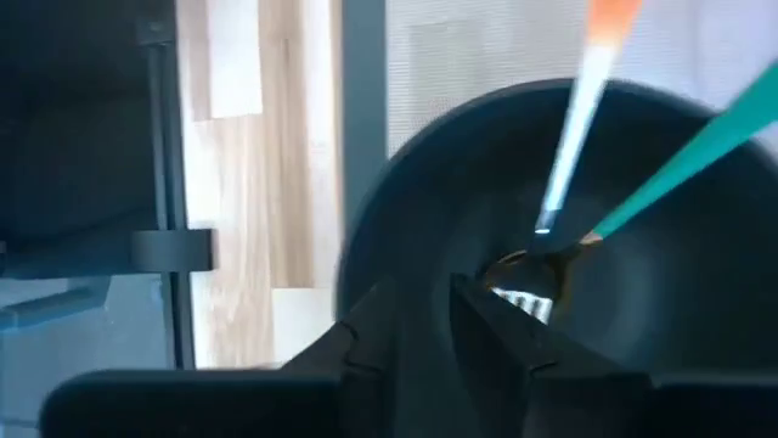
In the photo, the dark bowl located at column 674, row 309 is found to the right of the gripper.
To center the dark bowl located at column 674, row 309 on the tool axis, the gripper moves 4.1 inches to the right and 1.3 inches down.
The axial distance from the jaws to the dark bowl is 1.5 inches.
